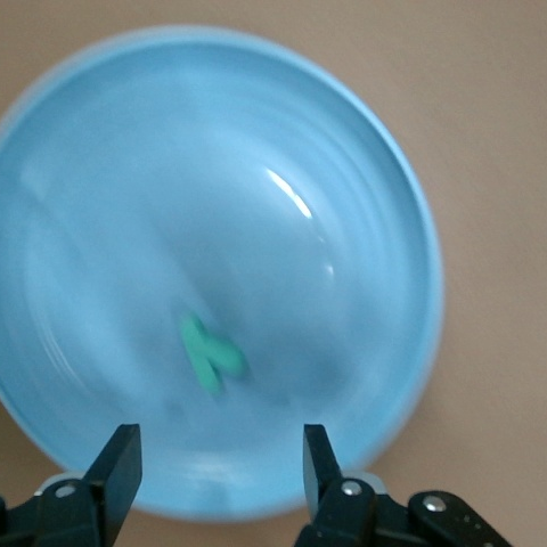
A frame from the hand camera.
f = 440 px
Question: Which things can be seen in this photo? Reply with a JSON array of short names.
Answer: ["round blue dish", "small green object", "black gripper fingers", "tan surface"]

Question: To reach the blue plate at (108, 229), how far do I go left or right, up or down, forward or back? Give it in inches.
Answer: left by 2.0, then up by 3.2, then forward by 1.5

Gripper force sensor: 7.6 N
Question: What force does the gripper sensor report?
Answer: The gripper sensor reports a force of 7.6 N.

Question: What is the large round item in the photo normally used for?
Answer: It is normally used for holding or serving food.

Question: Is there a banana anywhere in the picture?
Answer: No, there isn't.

